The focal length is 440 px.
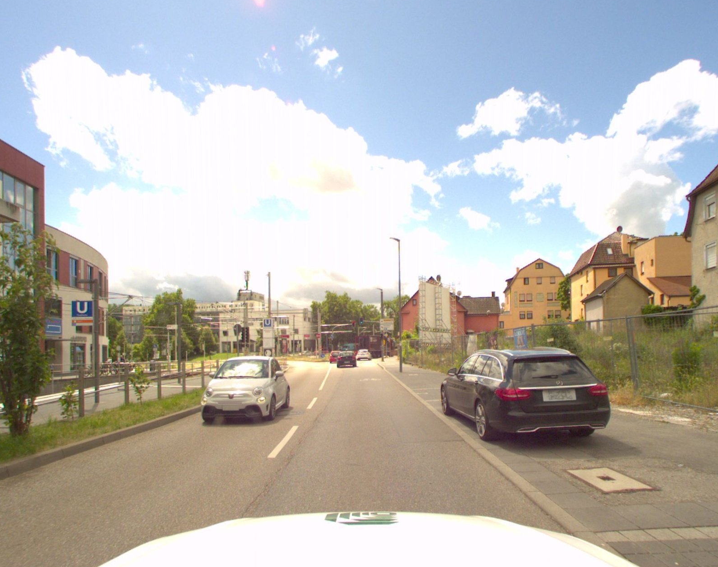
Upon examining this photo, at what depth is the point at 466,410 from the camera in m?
7.83

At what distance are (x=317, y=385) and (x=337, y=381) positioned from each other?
2.00 m

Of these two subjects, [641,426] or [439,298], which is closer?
[641,426]

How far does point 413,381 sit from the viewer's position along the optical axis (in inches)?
784

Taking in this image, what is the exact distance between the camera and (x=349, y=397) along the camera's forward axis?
14755mm

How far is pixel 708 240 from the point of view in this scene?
28.0 metres

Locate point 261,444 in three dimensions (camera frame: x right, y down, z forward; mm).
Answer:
(-1671, 2703, 7156)

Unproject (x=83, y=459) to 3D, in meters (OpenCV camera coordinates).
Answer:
(-4.03, 2.54, 6.07)

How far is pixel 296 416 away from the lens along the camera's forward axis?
10529 millimetres

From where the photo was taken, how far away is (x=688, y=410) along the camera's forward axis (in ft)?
27.9

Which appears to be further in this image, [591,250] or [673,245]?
[591,250]

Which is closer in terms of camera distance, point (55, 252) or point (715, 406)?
point (55, 252)

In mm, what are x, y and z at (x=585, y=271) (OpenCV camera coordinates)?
(31359, -1333, 62194)

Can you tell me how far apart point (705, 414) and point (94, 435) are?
1108 centimetres

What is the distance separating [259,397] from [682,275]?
186 ft

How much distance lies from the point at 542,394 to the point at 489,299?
64325mm

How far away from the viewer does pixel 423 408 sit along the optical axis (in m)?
10.9

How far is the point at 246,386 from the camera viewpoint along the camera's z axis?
9869 mm

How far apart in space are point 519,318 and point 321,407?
74.2 metres

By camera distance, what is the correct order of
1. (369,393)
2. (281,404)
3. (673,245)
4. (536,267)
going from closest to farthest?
(281,404) < (369,393) < (673,245) < (536,267)

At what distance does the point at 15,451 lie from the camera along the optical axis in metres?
5.78

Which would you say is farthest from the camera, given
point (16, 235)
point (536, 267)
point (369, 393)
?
point (536, 267)

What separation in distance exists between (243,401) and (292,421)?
1210 mm
